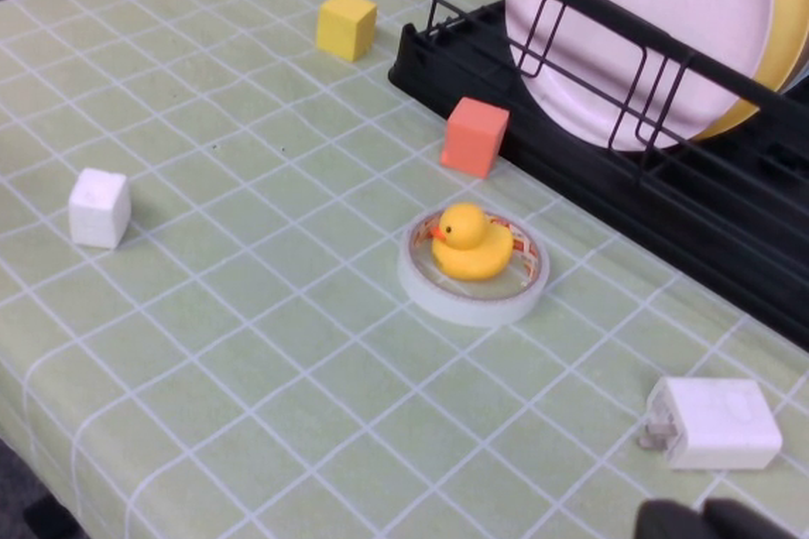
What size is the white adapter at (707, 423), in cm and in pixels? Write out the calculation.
Physical size ≈ 6.8 cm
Edge pixels: (643, 422), (777, 426)
Size in the image = √((777 − 643)² + (426 − 422)²) = 134 px
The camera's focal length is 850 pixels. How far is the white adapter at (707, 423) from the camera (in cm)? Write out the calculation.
Distance from the camera = focal length × physical size / size in the image = 850 × 6.8 / 134 = 43.1 cm
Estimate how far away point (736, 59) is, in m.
0.54
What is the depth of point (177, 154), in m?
0.57
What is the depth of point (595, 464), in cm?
44.9
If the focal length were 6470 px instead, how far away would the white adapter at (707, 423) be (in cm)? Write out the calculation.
Distance from the camera = focal length × physical size / size in the image = 6470 × 6.8 / 134 = 328.3 cm
